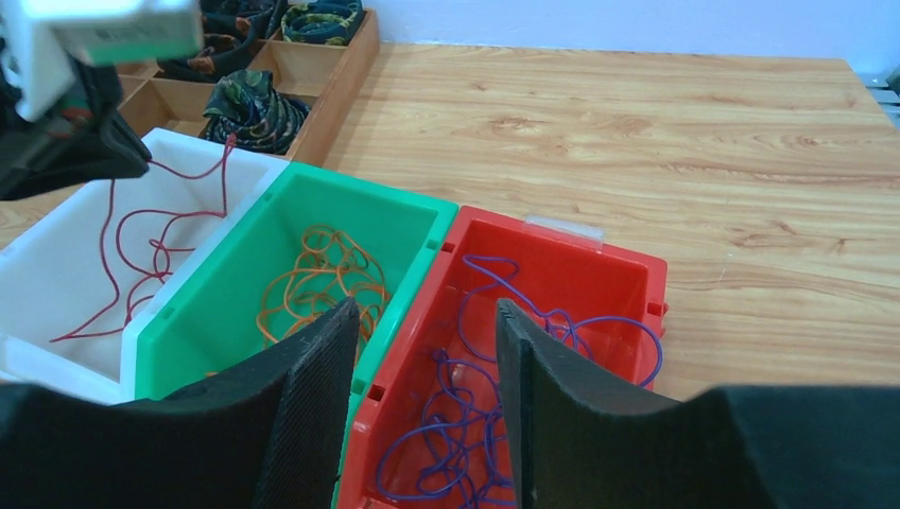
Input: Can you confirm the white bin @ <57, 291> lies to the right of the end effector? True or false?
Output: False.
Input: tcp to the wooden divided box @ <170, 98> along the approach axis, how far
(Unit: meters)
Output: 0.311 meters.
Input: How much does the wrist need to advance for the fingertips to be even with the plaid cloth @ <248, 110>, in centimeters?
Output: 25.2 centimeters.
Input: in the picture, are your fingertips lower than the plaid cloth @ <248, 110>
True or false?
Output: True.
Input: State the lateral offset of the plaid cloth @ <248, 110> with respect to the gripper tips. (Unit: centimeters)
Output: Left by 15.9 centimeters.
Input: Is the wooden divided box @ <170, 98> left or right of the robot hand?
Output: Left.
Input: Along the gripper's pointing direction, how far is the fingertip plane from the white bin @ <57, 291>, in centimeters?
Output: 8.7 centimeters.
